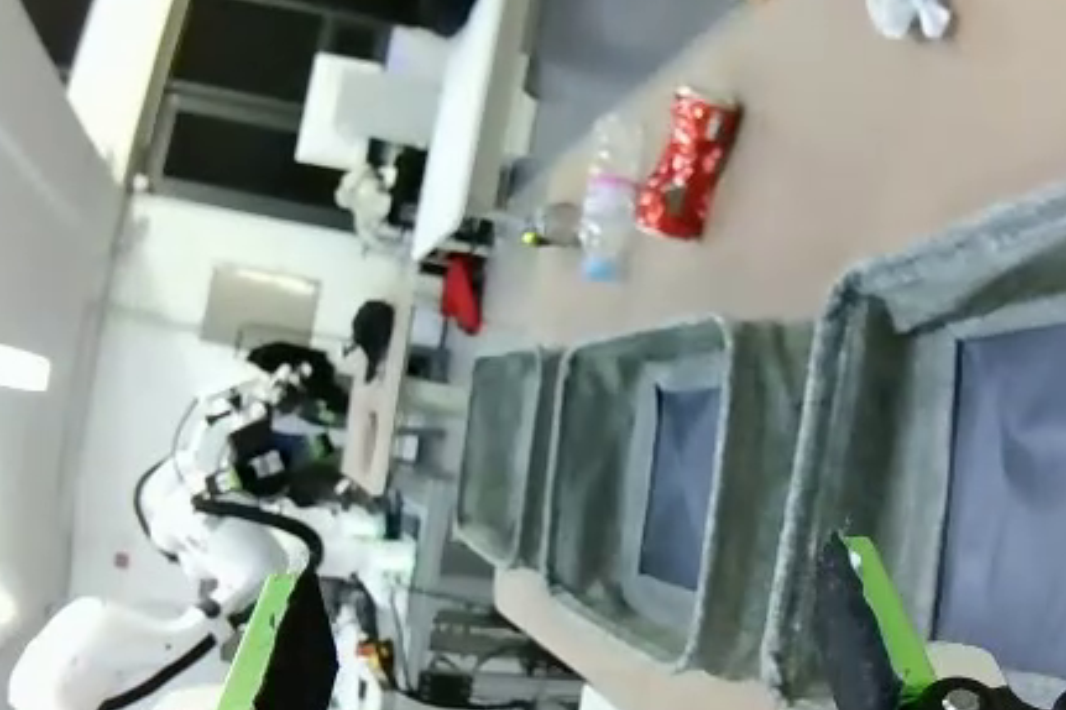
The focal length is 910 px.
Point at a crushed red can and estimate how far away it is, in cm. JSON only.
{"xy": [703, 119], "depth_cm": 70.5}
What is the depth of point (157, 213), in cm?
554.4
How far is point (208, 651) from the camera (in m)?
1.081
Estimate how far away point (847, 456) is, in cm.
43.5
